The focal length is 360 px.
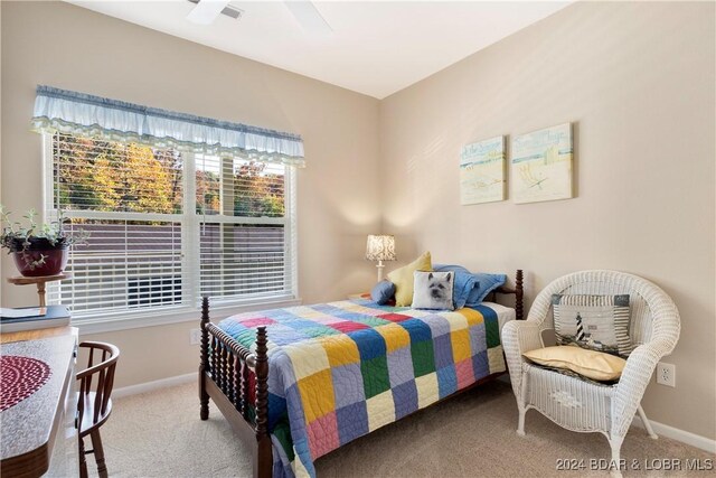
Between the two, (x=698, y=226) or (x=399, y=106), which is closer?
(x=698, y=226)

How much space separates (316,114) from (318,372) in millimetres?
2725

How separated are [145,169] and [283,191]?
1.17 m

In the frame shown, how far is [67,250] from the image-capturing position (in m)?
1.91

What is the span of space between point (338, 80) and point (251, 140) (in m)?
1.15

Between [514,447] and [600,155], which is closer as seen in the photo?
[514,447]

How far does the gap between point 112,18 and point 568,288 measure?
12.4 ft

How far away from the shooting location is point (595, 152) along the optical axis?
96.4 inches

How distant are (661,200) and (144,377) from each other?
373cm

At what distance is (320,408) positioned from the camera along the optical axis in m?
1.72

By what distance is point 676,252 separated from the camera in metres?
2.11

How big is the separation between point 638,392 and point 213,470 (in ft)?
7.01

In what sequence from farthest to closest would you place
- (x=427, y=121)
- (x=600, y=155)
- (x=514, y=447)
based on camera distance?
(x=427, y=121), (x=600, y=155), (x=514, y=447)

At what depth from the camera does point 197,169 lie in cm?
304

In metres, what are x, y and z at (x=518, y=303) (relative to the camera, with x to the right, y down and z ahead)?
(1.23, 0.50, 2.78)

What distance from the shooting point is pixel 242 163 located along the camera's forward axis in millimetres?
3273

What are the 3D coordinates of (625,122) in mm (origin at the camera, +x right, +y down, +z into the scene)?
(1702, -739, 2309)

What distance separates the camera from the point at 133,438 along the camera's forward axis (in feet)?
7.09

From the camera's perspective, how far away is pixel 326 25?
2.08 metres

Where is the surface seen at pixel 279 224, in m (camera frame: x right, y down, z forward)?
(-0.76, -0.14, 3.52)

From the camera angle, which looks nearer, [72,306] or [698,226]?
[698,226]

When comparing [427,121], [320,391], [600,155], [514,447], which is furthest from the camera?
[427,121]

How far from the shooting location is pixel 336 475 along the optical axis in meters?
1.83
